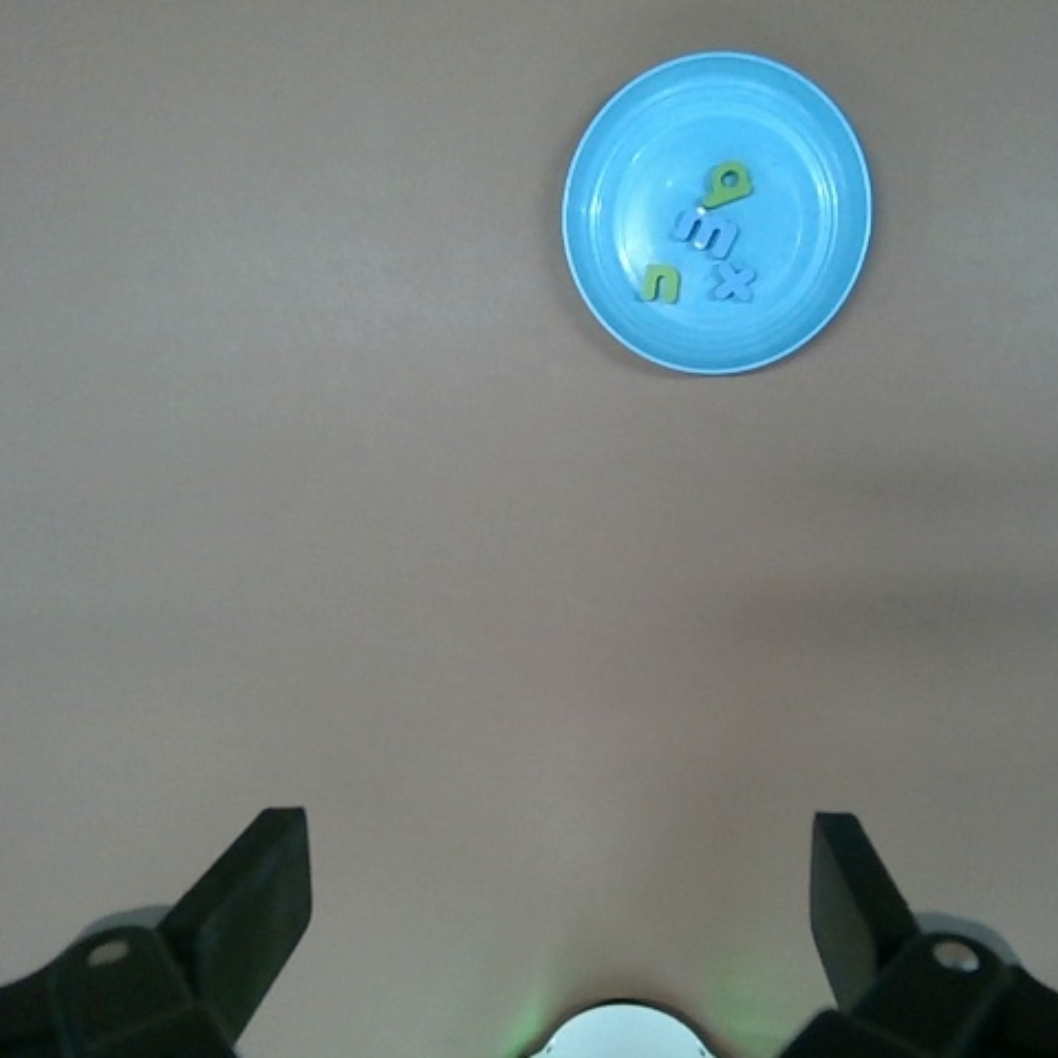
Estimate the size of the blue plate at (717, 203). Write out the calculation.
Real size ~ 19.9 cm
Edge pixels: (717, 54), (717, 373)
Apparent size = 373 - 54 = 319 px
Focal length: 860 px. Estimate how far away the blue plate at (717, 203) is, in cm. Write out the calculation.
Distance = focal length * real size / apparent size = 860 * 19.9 / 319 = 53.6 cm
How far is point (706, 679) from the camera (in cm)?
64.1
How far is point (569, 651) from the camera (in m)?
0.641
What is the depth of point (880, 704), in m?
0.638
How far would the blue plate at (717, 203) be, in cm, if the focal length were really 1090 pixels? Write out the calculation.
Distance = focal length * real size / apparent size = 1090 * 19.9 / 319 = 68.0 cm
